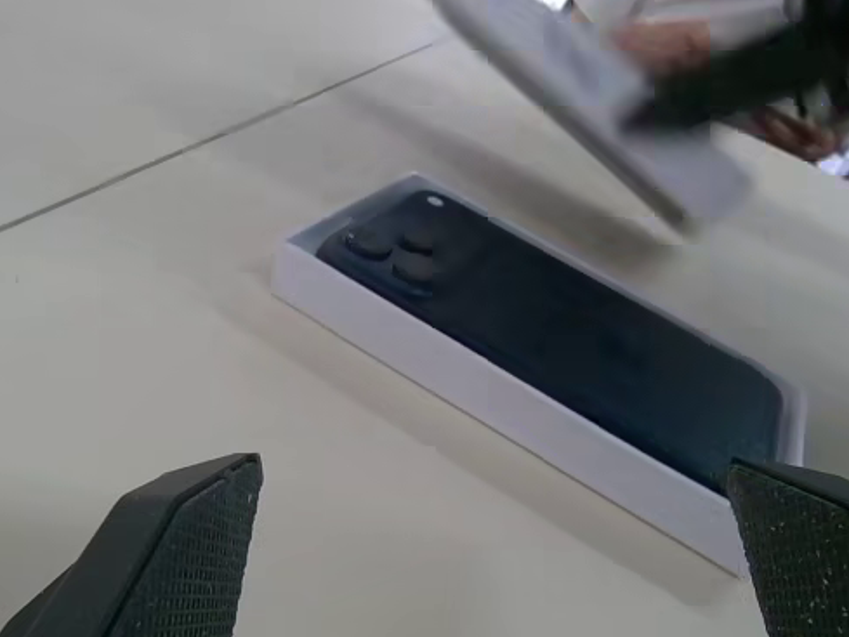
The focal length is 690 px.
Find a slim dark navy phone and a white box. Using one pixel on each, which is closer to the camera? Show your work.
Slim dark navy phone: at (589, 346), depth ≈ 21.6 cm
White box: at (662, 497), depth ≈ 19.1 cm
Compare the depths: 19.1 < 21.6
Closer: white box
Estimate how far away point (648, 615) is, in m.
0.18
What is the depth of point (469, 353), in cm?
19.6
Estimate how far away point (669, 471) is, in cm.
18.5
